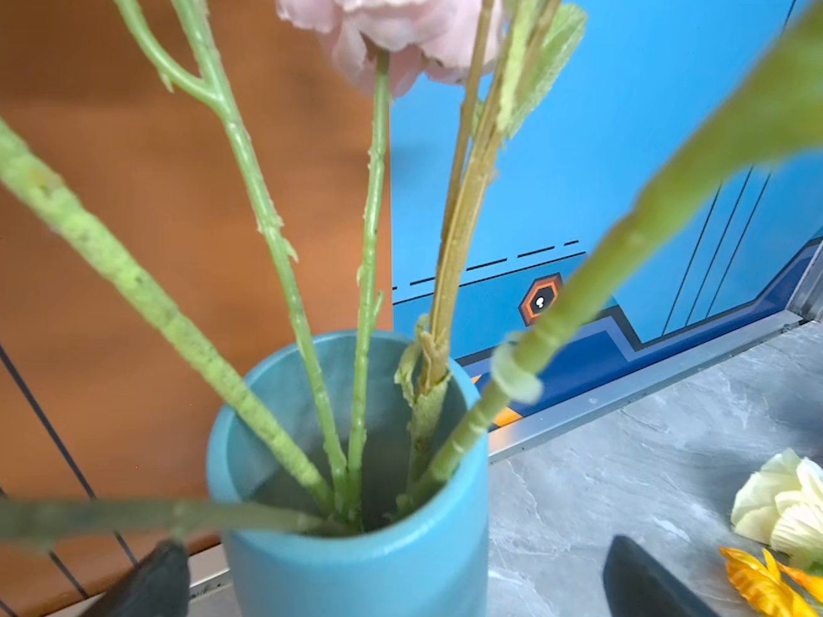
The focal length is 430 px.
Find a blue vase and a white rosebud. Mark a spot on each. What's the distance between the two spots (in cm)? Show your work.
Blue vase: pixel (364, 612), depth ≈ 9.4 cm
White rosebud: pixel (787, 512), depth ≈ 28.0 cm
Offset across the image ≈ 27.0 cm
Depth offset = 28.0 - 9.4 = 18.6 cm
Distance = sqrt(offset across the image^2 + depth offset^2) = sqrt(27.0^2 + 18.6^2) = 32.8 cm
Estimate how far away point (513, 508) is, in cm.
32.6
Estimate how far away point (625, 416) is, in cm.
40.0
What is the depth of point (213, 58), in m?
0.099
